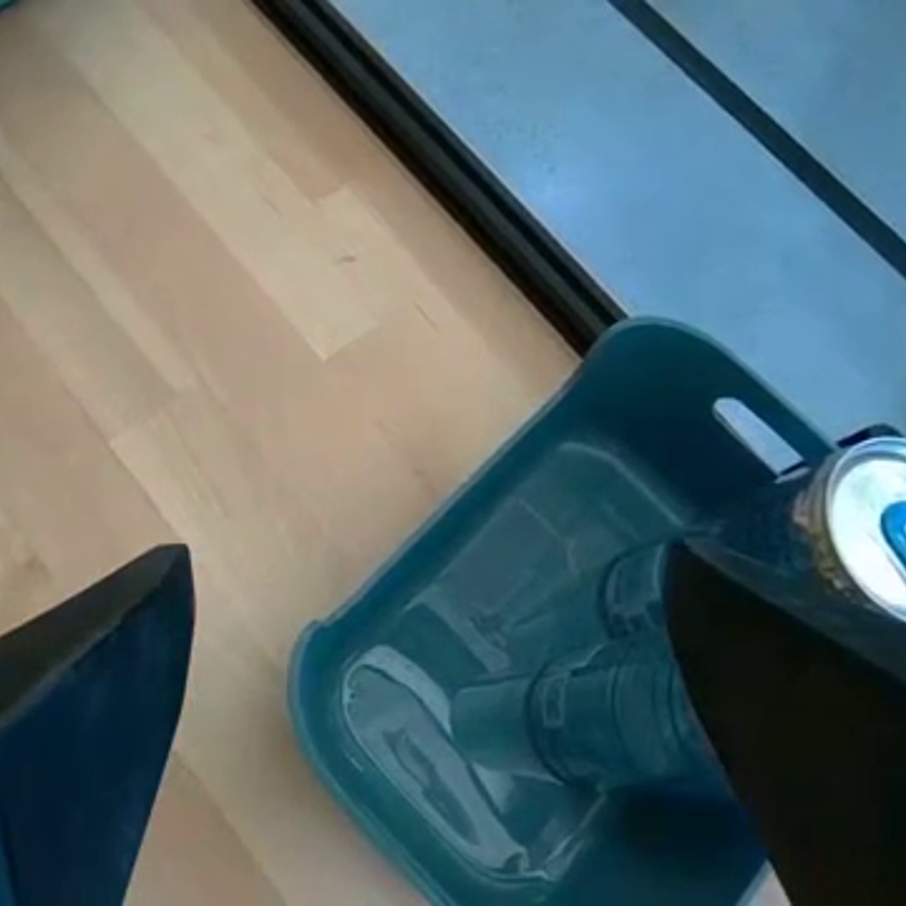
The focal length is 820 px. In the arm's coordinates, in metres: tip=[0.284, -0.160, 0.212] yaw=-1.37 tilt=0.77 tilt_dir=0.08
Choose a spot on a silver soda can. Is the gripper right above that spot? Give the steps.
Silver soda can: at (874, 524)
Where the gripper would land: (326, 725)
Gap right in the image ≈ 0.134 m
Gap up in the image ≈ 0.041 m
Image right, in the arm's axes = (cos(yaw), sin(yaw)) = (cos(-1.37), sin(-1.37)) = (0.199, -0.980)
Image up, in the arm's axes = (-sin(yaw), cos(yaw)) = (0.980, 0.199)
Move = gap right × image right + gap up × image up = 0.134 × (0.199, -0.980) + 0.041 × (0.980, 0.199) = (0.067, -0.123) m
New position = tip + move = (0.284, -0.160) + (0.067, -0.123) = (0.351, -0.283) m
Length of the move = √(0.067² + (-0.123)²) = 0.140 m
Lined up (within 0.02 m)? 0.140 ≥ 0.02, so no
